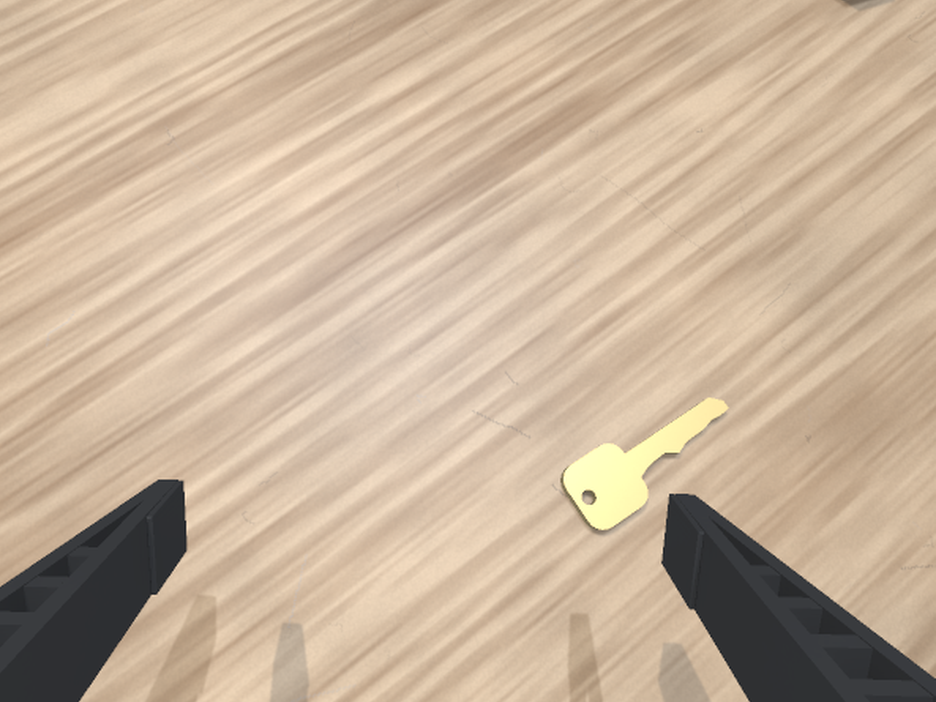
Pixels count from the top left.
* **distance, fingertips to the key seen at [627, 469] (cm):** 8.3
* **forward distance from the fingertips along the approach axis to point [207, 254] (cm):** 8.7
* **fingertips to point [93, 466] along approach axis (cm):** 5.5
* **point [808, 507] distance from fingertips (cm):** 12.5
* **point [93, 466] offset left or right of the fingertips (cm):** 8.6 left
